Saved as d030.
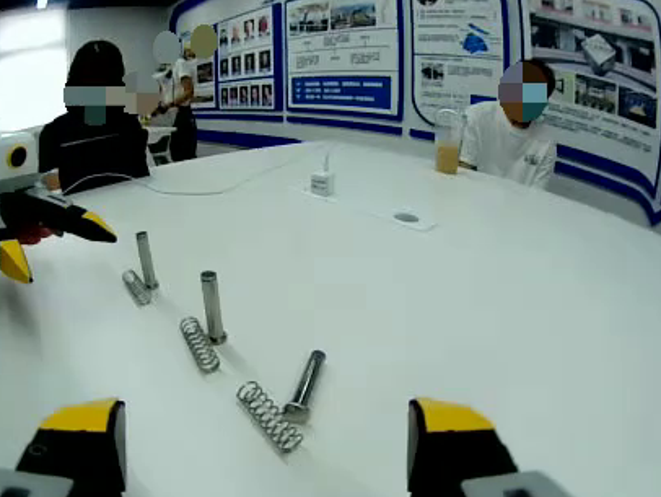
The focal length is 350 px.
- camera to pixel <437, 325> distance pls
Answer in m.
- 0.28 m
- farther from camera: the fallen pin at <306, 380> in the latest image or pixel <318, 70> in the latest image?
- pixel <318, 70> in the latest image
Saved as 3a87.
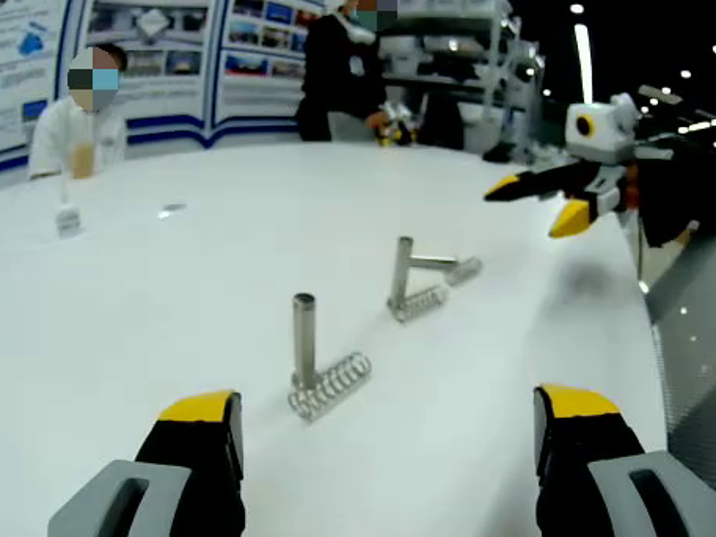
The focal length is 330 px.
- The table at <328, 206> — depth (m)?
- 0.50 m
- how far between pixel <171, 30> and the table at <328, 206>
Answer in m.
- 2.01 m
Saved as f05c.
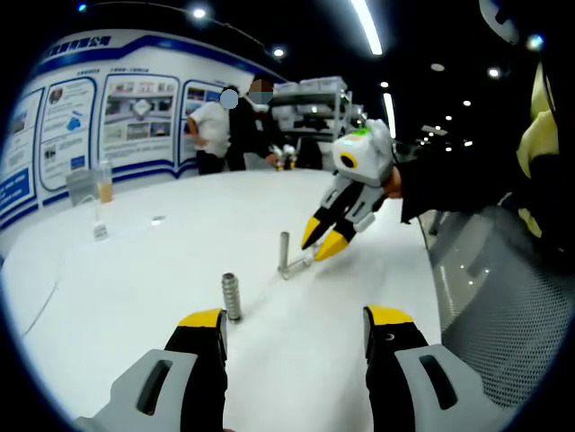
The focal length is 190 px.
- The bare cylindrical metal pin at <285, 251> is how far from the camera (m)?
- 0.25 m
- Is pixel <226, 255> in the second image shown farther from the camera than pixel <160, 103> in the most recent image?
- no
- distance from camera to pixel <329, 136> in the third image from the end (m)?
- 2.76 m
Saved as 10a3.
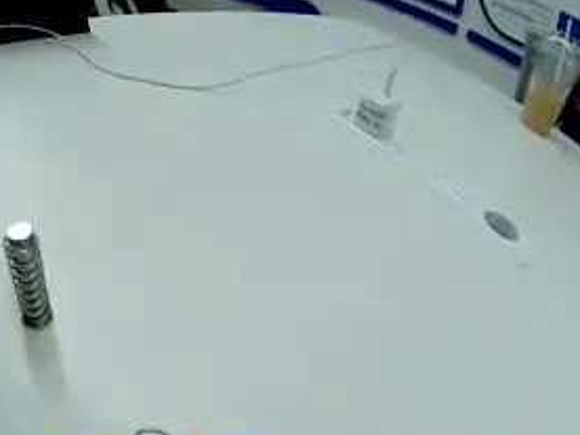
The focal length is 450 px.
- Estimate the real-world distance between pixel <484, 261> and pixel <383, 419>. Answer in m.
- 0.18 m
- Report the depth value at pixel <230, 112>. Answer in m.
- 0.42 m
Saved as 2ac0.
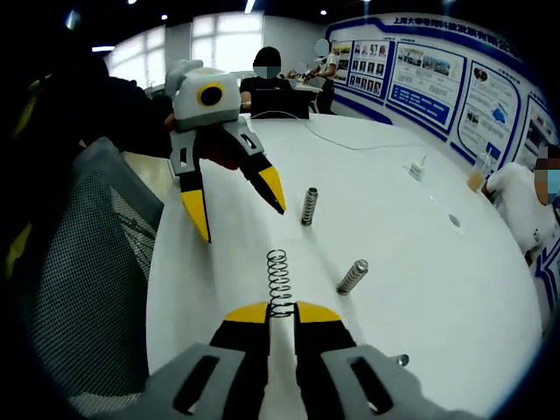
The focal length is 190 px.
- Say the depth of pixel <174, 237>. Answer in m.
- 0.23 m
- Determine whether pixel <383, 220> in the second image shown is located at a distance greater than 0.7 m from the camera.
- no
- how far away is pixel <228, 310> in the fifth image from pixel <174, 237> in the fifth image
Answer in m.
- 0.13 m
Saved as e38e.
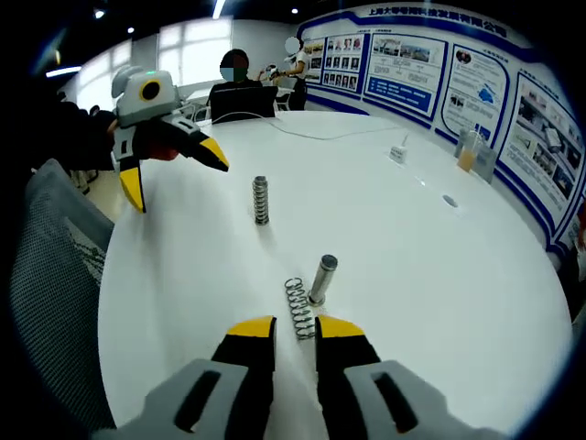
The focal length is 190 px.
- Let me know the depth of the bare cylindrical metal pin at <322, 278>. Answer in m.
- 0.12 m
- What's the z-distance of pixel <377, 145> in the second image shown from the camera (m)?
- 1.46 m
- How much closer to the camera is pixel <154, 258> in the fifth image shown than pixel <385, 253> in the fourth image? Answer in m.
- 0.10 m
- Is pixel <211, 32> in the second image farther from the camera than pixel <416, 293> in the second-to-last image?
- yes
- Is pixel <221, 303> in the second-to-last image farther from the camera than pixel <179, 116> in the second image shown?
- no
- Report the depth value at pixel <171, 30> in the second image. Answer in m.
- 1.44 m
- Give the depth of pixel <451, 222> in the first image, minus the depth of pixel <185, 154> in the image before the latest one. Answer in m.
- 0.36 m
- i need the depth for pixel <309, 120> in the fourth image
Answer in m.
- 0.45 m
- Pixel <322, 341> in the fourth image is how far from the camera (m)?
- 0.23 m
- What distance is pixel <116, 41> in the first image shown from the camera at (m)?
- 3.36 m
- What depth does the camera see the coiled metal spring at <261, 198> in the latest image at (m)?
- 0.19 m
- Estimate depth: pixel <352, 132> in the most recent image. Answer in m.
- 0.54 m
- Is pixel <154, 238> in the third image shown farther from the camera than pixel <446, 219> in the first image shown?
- no
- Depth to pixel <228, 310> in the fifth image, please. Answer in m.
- 0.17 m
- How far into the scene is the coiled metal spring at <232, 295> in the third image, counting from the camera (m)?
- 0.16 m
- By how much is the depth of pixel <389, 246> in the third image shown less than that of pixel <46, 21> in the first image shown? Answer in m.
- 2.13 m
